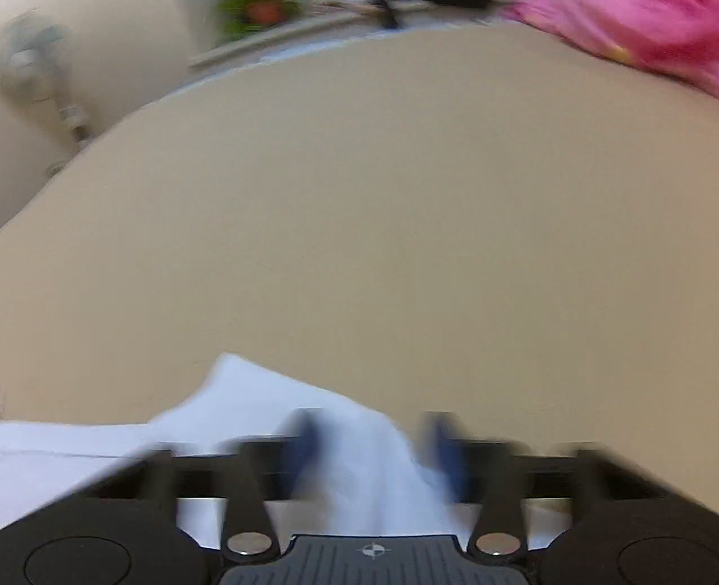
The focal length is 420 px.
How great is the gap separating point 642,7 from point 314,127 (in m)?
0.62

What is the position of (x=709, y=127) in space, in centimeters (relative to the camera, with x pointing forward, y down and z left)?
(34.8, -21.0, -41.5)

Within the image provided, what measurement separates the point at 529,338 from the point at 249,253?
0.695ft

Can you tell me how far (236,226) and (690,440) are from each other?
35.6cm

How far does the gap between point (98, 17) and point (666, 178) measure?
7.229 feet

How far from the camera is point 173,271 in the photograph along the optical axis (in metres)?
0.33

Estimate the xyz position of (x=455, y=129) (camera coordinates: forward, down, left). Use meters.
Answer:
(0.413, -0.172, -0.099)

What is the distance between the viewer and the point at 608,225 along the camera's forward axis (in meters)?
0.25

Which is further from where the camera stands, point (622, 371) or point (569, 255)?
point (569, 255)

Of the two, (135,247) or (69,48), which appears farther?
(69,48)

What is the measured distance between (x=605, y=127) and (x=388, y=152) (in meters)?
0.24

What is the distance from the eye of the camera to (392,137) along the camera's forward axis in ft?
1.40

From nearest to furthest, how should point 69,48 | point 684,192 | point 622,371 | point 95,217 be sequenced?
point 622,371
point 684,192
point 95,217
point 69,48

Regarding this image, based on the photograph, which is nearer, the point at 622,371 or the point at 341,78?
the point at 622,371

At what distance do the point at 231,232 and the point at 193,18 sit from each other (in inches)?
70.41

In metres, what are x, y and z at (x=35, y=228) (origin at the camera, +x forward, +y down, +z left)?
(0.613, -0.132, 0.606)

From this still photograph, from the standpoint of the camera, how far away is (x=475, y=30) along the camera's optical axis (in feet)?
2.94

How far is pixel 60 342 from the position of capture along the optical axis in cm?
30.2

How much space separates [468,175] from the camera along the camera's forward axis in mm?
332

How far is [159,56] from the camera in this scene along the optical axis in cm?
157.3

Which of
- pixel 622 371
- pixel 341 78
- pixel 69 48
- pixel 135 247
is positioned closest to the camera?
pixel 622 371

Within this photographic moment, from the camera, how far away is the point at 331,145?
0.44 meters

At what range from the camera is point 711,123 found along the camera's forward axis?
1.168 feet
